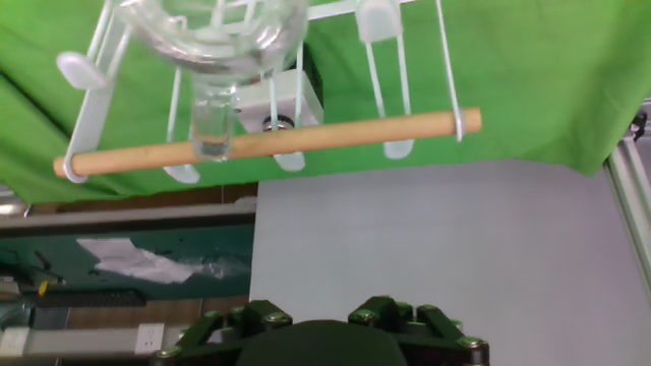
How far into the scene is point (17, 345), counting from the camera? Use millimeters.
1354 millimeters
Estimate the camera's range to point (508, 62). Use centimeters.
45.1 centimeters
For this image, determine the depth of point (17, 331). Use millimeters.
1372 millimeters
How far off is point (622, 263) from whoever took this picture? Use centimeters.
63.6 centimeters
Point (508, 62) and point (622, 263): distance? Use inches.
14.7 inches
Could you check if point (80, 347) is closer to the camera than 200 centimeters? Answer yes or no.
yes
